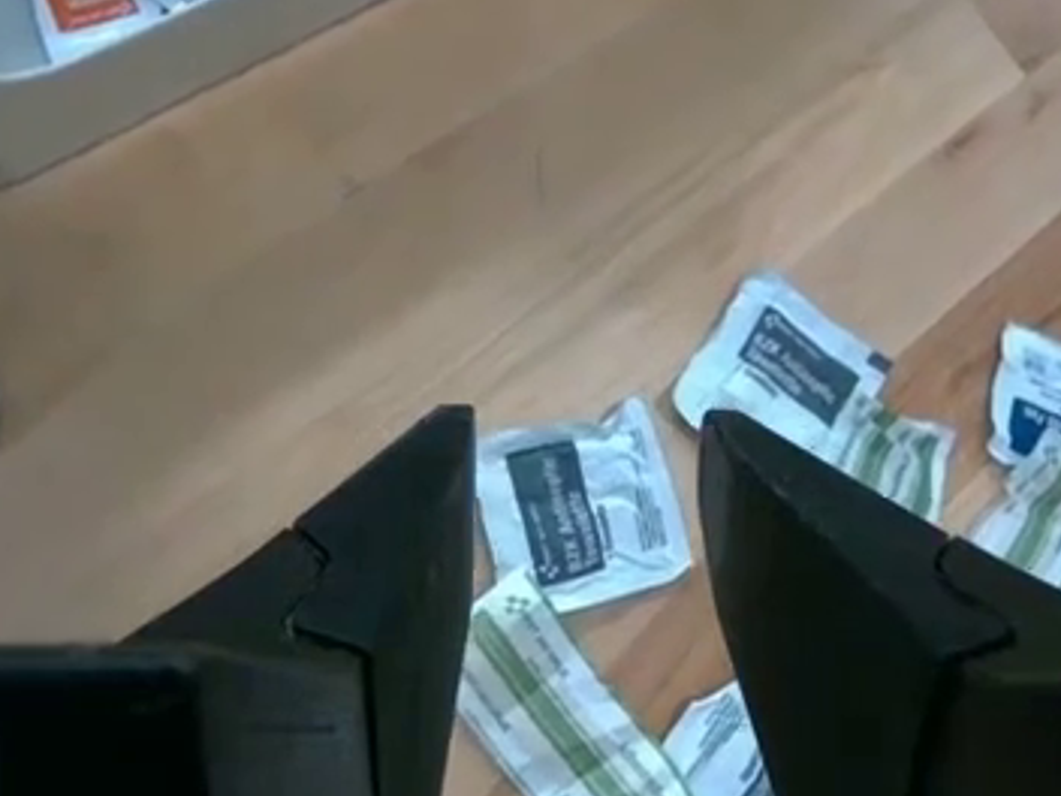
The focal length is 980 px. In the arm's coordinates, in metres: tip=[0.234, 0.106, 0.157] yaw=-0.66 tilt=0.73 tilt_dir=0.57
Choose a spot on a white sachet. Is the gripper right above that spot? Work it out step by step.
White sachet: at (574, 477)
Going straight down, the gripper lands at: (370, 565)
Error right in the image ≈ 0.054 m
Error up in the image ≈ 0.024 m
Image right, in the arm's axes = (cos(yaw), sin(yaw)) = (cos(-0.66), sin(-0.66)) = (0.790, -0.613)
Image up, in the arm's axes = (-sin(yaw), cos(yaw)) = (0.613, 0.790)
Move = error right × image right + error up × image up = 0.054 × (0.790, -0.613) + 0.024 × (0.613, 0.790) = (0.057, -0.014) m
New position = tip + move = (0.234, 0.106) + (0.057, -0.014) = (0.291, 0.092) m
Length of the move = √(0.057² + (-0.014)²) = 0.059 m
Lined up (within 0.02 m)? 0.059 ≥ 0.02, so no
